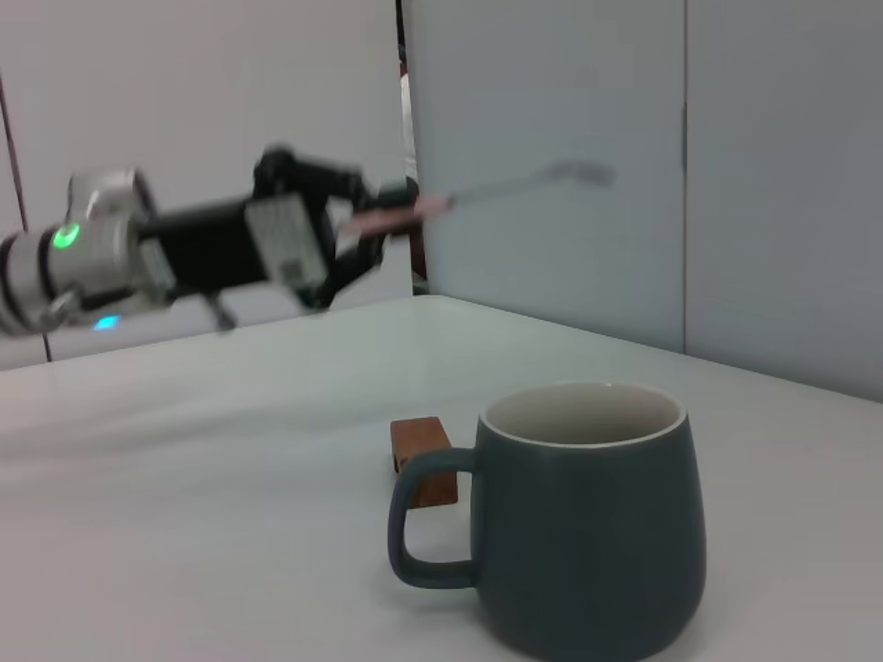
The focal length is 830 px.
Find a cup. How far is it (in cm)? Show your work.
Location: (584, 568)
Edge pixels: (389, 522), (702, 522)
Apparent span = 702 − 389 = 313 px
Physical span ≈ 11.8 cm
Distance = focal length × physical span / apparent span = 830 × 11.8 / 313 = 31.3 cm
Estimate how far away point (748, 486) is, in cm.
45.1
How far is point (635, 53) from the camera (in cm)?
68.6
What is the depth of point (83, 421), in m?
0.622
